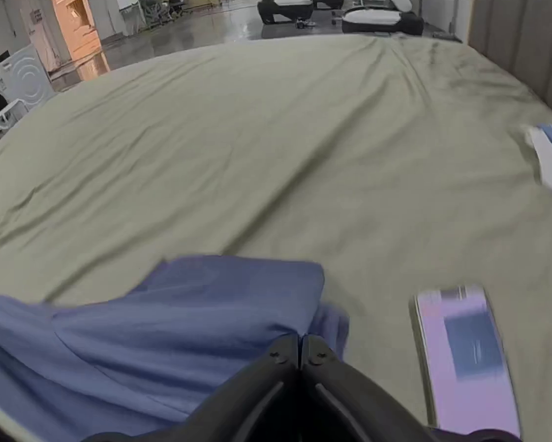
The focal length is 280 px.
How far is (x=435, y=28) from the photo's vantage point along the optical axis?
2.56 meters

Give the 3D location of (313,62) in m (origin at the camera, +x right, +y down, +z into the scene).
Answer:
(0.086, -0.389, 0.614)

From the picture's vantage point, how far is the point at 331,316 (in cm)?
20.1

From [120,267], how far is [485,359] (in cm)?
35.4

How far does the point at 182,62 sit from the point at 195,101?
0.38 metres

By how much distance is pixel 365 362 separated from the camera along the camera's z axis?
18.5 centimetres

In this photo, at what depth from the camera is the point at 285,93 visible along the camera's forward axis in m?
0.49

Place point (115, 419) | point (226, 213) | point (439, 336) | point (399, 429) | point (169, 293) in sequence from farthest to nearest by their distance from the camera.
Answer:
1. point (226, 213)
2. point (169, 293)
3. point (439, 336)
4. point (115, 419)
5. point (399, 429)

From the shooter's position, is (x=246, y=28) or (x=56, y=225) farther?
(x=246, y=28)

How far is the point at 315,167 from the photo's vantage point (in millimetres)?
335

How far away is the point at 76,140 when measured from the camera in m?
0.52

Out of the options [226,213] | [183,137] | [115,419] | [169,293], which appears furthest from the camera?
[183,137]

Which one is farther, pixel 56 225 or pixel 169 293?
pixel 56 225

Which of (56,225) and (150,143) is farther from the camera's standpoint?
(150,143)

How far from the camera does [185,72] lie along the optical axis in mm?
694

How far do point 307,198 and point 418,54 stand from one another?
26.11 inches

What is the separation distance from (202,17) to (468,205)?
6.67m

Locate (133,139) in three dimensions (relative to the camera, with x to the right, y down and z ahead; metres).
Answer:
(-0.261, -0.148, 0.458)

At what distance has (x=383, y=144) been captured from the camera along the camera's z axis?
354 millimetres

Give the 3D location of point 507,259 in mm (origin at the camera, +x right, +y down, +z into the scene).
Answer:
(229, 39, 213)

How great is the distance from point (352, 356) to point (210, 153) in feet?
1.04

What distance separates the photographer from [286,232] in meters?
0.28

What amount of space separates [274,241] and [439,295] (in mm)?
160
